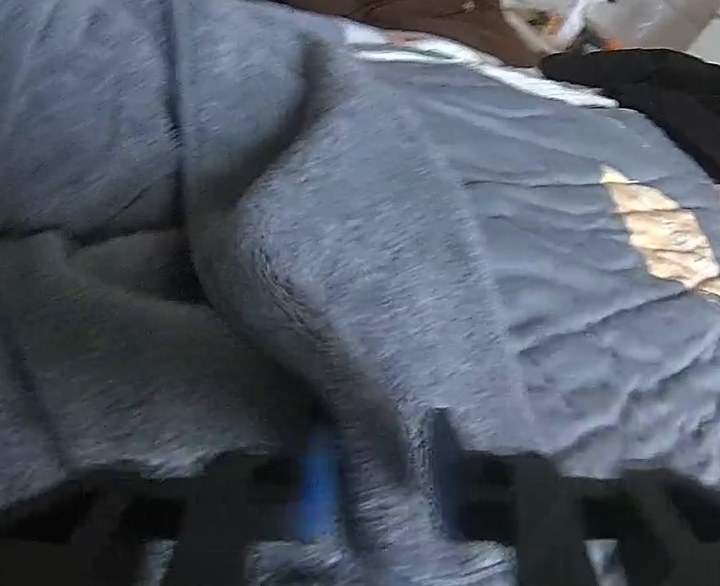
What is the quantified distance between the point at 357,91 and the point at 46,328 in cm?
14.3

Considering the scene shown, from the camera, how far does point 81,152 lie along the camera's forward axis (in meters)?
0.19

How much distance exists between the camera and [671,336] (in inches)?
19.04

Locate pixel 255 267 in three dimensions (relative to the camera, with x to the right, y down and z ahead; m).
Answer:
(-0.029, -0.007, 0.172)

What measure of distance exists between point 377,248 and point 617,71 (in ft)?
4.32

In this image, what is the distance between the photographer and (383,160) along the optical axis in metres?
0.23

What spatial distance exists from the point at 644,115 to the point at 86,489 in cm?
132.8

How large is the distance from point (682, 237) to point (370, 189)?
0.62 metres

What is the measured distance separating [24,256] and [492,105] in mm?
550

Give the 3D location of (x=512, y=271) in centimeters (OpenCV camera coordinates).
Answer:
(10.2, -1.4, 41.0)

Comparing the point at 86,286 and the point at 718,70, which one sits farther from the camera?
the point at 718,70

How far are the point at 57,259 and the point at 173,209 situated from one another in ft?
0.16

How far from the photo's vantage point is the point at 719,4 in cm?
140.4

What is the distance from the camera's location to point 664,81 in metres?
1.22

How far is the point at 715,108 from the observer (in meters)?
1.11

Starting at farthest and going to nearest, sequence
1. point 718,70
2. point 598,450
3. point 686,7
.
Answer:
point 686,7 > point 718,70 > point 598,450

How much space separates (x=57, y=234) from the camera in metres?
0.19

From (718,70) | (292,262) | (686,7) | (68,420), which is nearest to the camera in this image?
(68,420)

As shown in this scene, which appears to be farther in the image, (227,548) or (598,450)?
(598,450)

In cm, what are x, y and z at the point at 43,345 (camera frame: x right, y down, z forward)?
(-9.2, 1.6, 16.4)

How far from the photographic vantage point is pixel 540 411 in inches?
12.87

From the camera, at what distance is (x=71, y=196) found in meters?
0.19

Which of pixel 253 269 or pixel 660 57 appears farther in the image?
pixel 660 57
